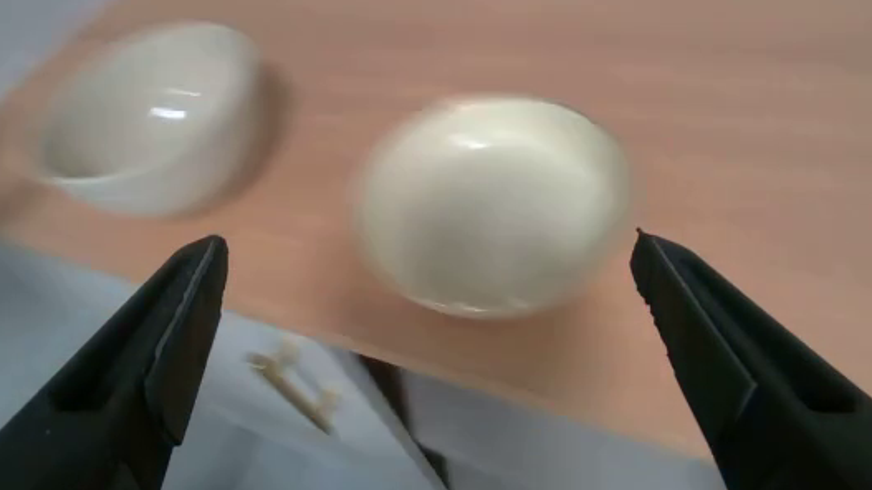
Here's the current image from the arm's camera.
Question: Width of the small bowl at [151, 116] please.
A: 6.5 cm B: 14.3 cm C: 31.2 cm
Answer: B

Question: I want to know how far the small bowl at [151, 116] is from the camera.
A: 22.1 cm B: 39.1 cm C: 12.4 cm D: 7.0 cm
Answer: B

